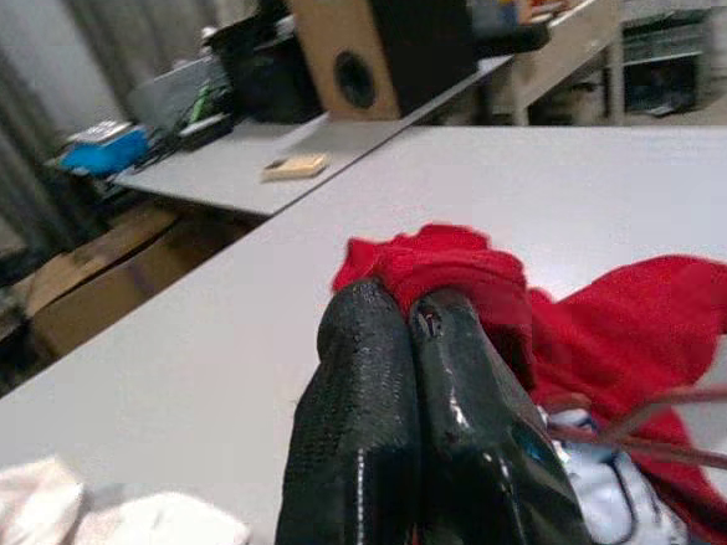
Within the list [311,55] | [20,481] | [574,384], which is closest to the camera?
[574,384]

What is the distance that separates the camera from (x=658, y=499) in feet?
0.69

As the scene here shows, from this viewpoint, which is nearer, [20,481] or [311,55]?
[20,481]

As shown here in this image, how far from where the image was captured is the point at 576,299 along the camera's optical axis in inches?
12.78

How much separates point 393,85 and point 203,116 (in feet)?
2.14

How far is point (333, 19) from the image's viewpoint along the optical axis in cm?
91.9

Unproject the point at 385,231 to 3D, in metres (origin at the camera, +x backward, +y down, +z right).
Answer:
(-0.615, -0.049, 0.027)

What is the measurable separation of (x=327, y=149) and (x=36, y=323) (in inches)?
30.80

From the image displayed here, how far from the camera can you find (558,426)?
0.23 meters

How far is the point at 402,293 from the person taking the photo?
8.6cm

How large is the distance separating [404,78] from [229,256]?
47.7 cm

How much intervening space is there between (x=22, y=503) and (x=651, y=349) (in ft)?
1.40

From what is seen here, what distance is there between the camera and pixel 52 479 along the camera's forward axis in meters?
0.37

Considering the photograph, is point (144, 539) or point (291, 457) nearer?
point (291, 457)

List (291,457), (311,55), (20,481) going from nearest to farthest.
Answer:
(291,457) < (20,481) < (311,55)

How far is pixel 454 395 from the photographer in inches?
2.47

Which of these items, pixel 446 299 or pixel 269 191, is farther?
pixel 269 191

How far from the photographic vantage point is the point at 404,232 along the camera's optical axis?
0.60m

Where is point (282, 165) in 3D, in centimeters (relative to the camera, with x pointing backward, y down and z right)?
(-88.5, -18.8, -14.3)

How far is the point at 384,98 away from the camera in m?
0.94

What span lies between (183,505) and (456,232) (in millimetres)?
336

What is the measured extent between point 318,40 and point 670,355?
896 mm

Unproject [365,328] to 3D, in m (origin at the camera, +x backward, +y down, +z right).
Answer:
(-0.075, 0.008, 0.000)
